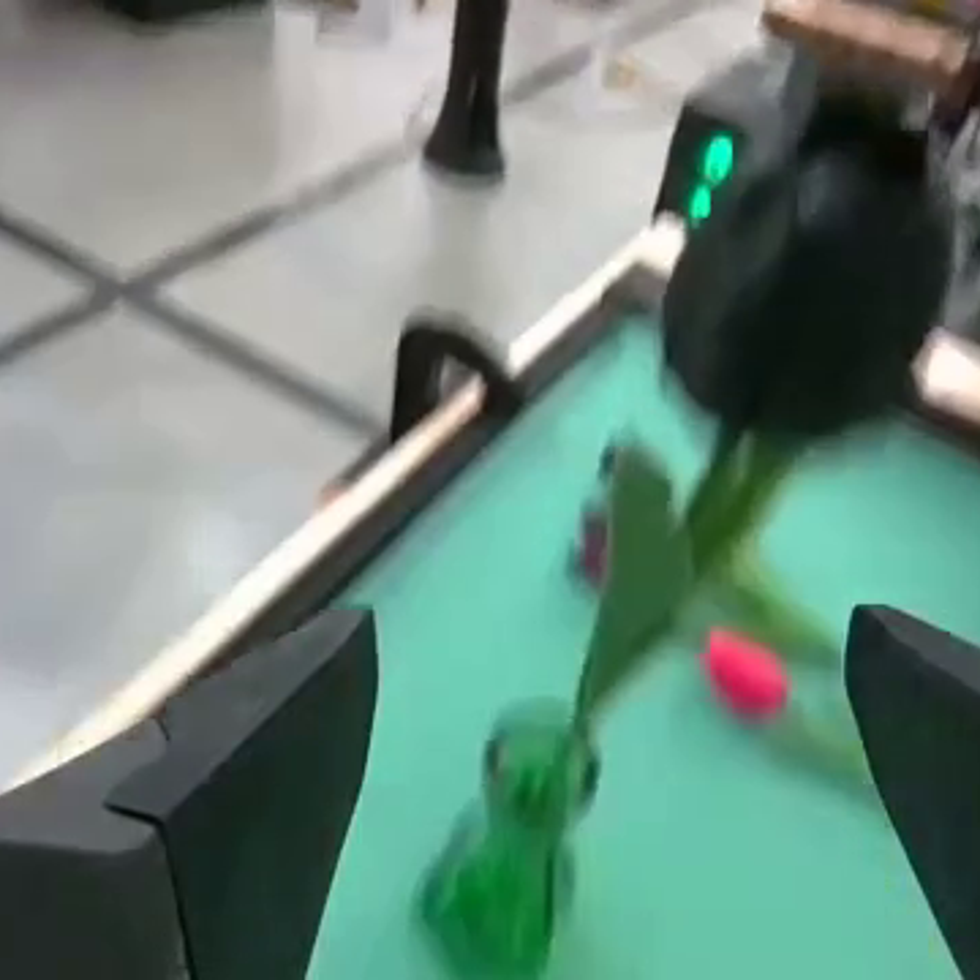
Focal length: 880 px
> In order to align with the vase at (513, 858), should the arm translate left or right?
left
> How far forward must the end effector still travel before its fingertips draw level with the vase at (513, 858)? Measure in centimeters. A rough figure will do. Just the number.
15
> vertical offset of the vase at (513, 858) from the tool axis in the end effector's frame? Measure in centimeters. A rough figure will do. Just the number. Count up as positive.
-17
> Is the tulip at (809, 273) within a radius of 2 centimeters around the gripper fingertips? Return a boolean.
False
